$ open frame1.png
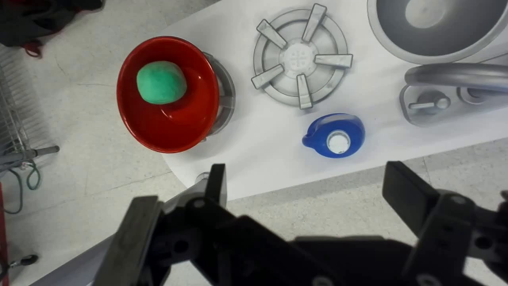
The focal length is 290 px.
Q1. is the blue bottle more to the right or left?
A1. right

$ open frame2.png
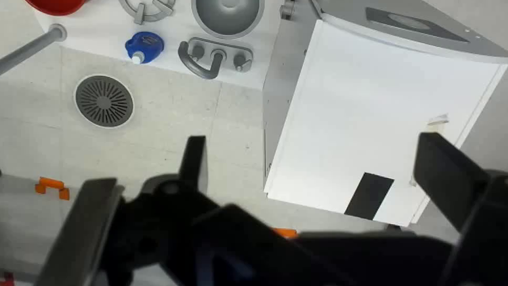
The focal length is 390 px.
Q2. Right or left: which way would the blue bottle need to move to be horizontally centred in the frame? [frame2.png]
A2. right

